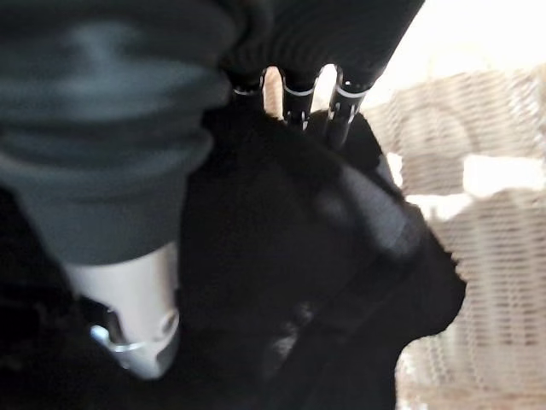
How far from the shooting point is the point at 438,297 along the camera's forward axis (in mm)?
122

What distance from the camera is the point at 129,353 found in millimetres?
77

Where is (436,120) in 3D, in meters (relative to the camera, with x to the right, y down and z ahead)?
(0.135, -0.074, 0.206)

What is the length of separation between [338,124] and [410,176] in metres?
0.123

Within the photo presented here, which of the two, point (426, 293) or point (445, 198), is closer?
point (426, 293)

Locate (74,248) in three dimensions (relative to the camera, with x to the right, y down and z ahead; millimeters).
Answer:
(-42, 7, 61)

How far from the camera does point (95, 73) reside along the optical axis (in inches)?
1.69

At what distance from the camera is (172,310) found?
0.259 ft

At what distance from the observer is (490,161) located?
0.191 meters

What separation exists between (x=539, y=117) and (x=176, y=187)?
9.66 inches

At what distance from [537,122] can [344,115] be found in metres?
0.163

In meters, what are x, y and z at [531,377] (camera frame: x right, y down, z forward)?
(0.185, 0.109, 0.178)

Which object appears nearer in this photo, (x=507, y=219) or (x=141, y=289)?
(x=141, y=289)

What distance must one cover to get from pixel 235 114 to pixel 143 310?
3.06 inches

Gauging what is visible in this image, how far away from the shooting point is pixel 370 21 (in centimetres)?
6.6

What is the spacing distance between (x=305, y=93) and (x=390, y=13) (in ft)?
0.189

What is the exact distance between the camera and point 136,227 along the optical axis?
62 mm

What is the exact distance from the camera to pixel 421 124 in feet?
0.691

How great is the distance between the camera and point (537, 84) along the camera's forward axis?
178 millimetres

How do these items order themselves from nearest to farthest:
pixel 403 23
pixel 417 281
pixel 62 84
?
pixel 62 84 < pixel 403 23 < pixel 417 281

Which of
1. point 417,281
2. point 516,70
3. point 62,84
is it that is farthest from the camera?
point 516,70

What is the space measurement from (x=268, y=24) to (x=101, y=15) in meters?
0.037

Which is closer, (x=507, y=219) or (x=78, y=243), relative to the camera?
(x=78, y=243)
